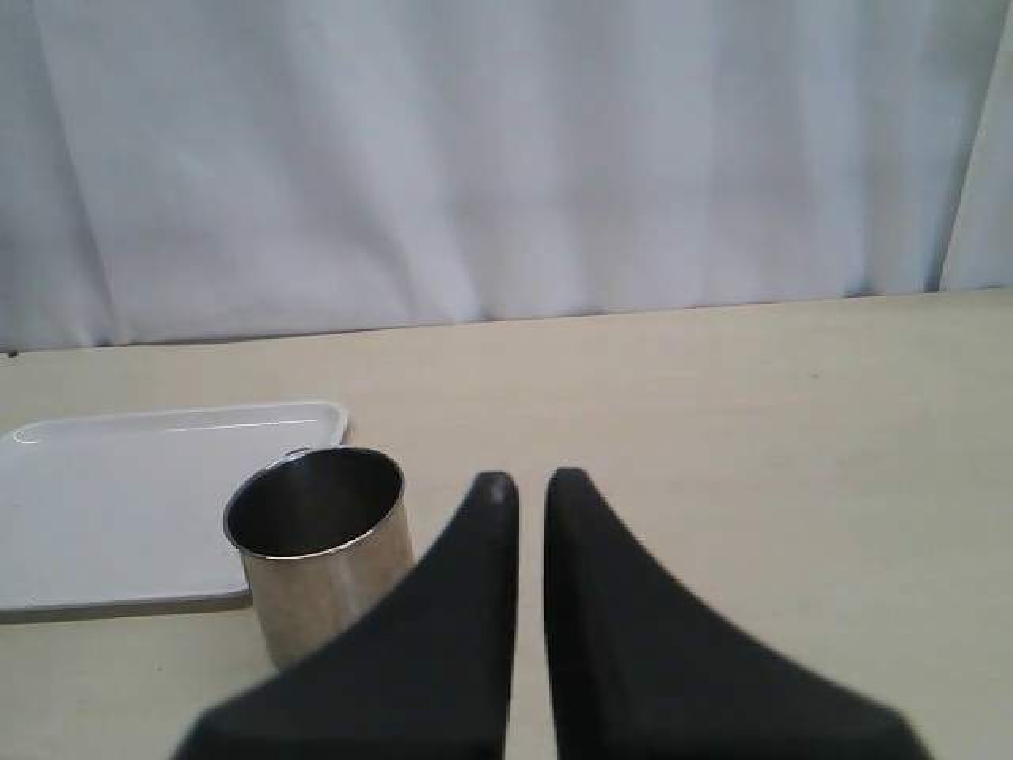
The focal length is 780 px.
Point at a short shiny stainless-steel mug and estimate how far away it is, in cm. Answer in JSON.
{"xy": [318, 523], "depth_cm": 40.9}
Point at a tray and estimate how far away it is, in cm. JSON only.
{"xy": [111, 499], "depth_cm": 51.7}
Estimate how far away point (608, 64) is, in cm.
61.5
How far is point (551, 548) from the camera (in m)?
0.10
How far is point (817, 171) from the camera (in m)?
0.65
